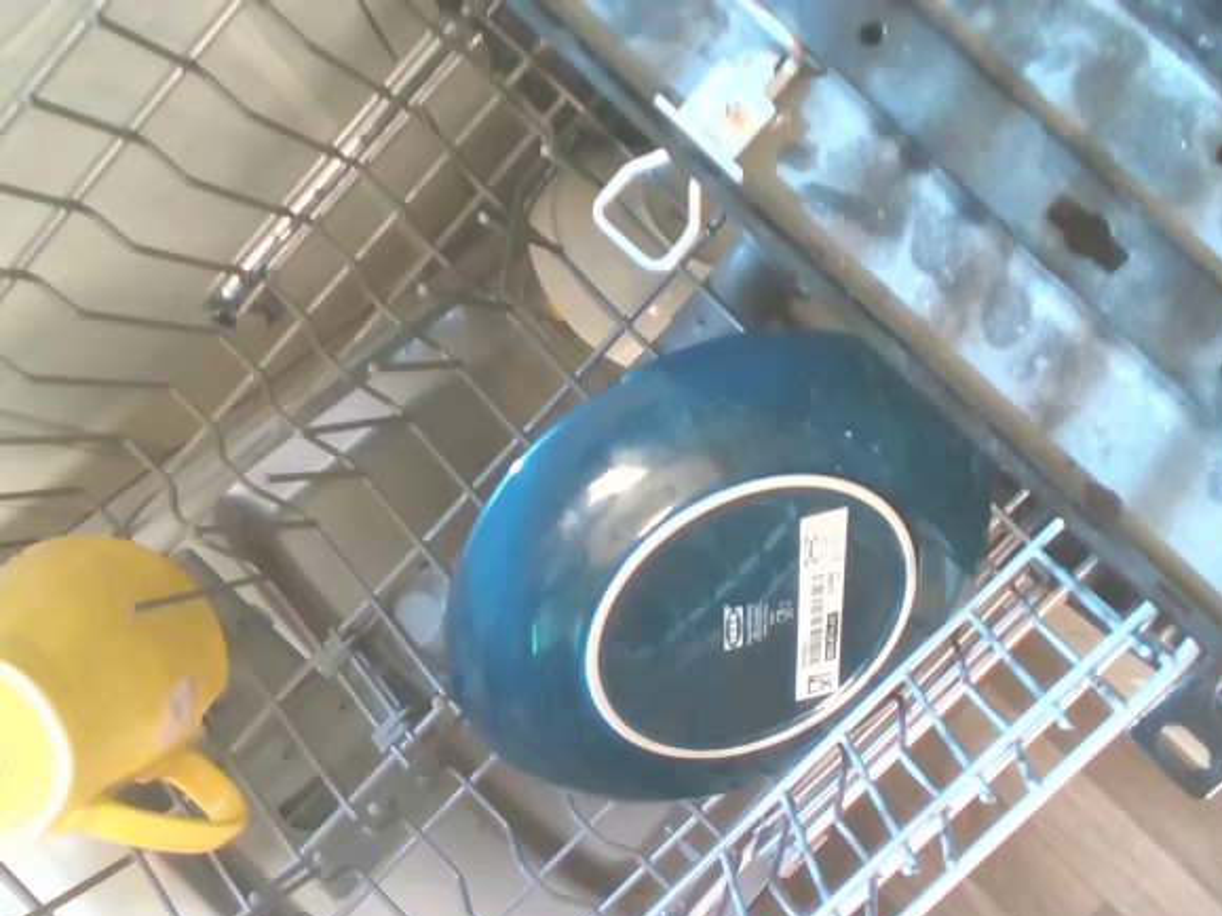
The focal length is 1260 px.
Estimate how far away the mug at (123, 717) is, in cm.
53.1
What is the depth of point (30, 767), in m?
0.459
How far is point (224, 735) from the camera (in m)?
0.582
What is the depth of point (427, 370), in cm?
57.1
